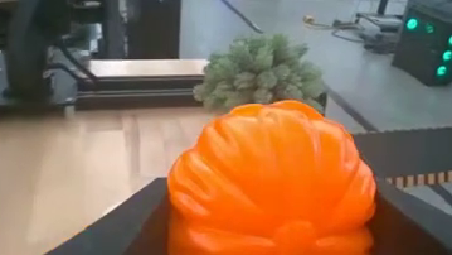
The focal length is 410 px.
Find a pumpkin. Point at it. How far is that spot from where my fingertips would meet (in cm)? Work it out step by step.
Where the fingertips would meet: pixel (260, 207), depth ≈ 10.9 cm
Pumpkin: pixel (271, 184), depth ≈ 9.0 cm
Ahead = object depth - fingertip depth = 9.0 - 10.9 = -1.9 cm
Right of the fingertips ≈ 0.1 cm
Down from the fingertips ≈ -0.8 cm
Total distance = √(ahead² + right² + down²) = √((-1.9)² + 0.1² + (-0.8)²) = 2.1 cm
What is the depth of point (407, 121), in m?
2.62
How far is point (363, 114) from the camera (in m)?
2.66
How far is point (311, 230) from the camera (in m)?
0.09
